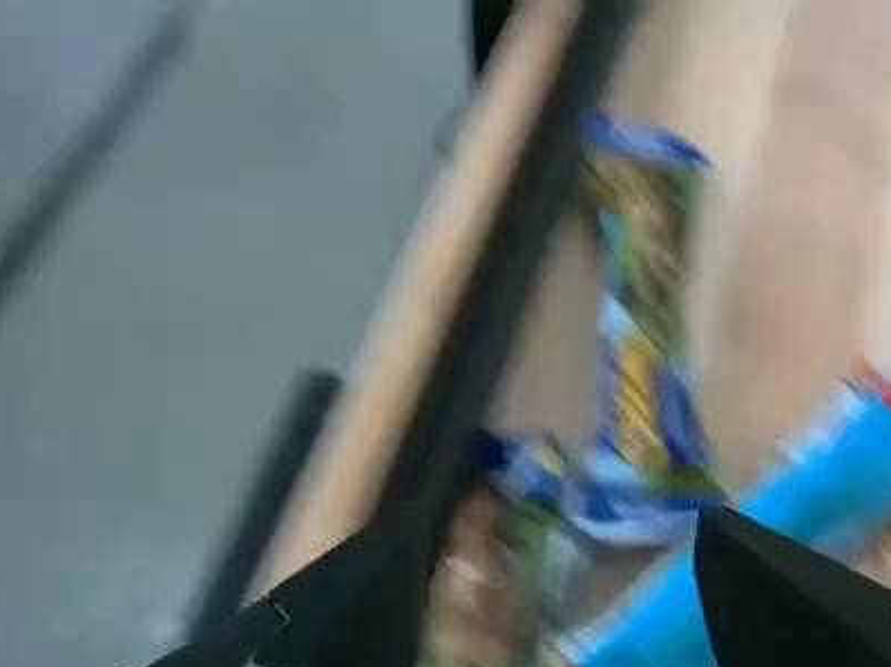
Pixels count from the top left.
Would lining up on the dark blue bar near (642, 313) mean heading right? yes
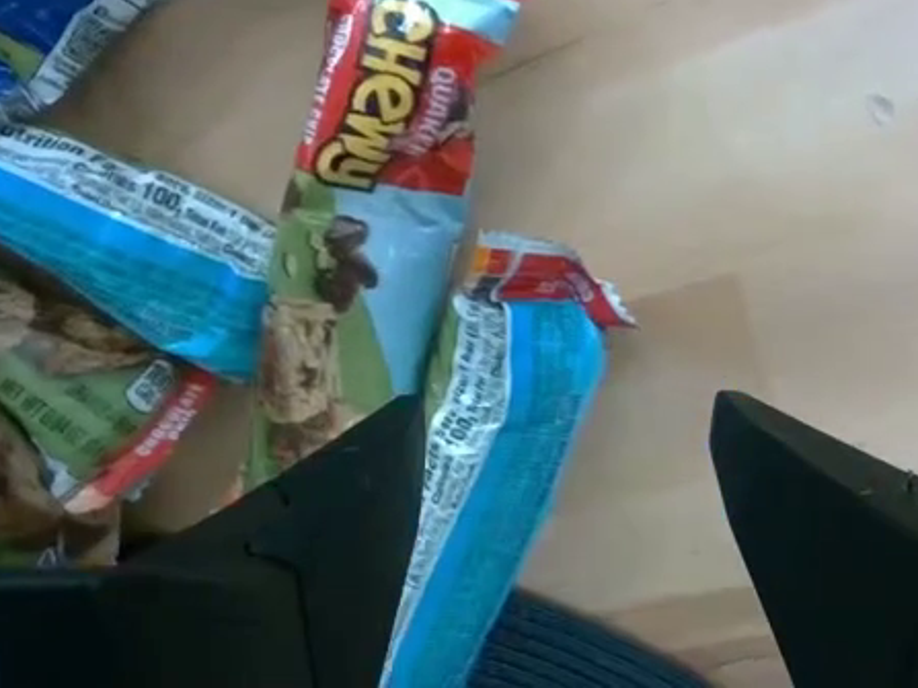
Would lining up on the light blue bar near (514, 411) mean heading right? no
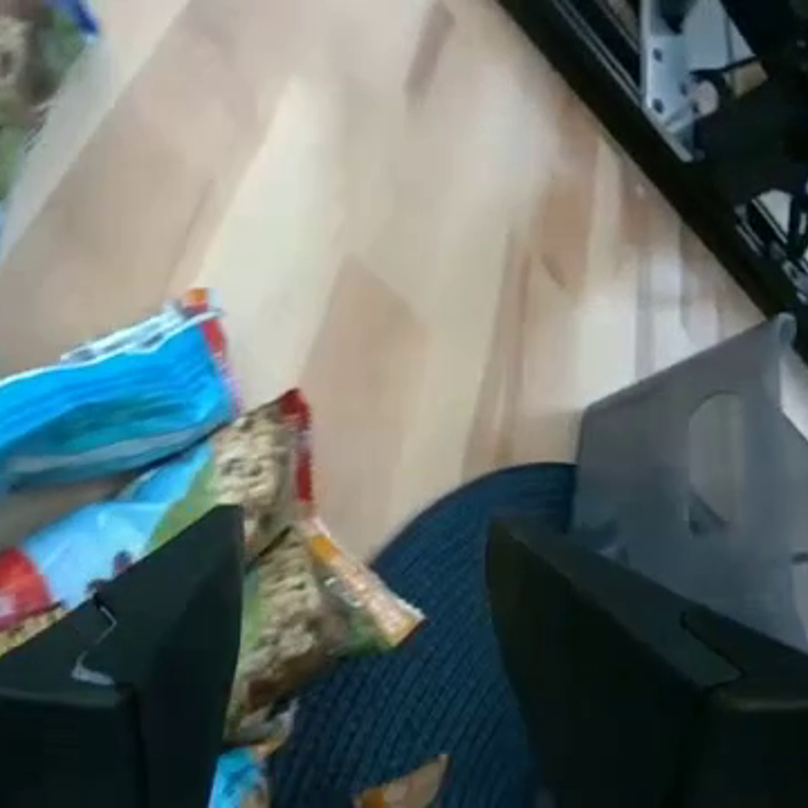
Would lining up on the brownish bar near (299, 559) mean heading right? no
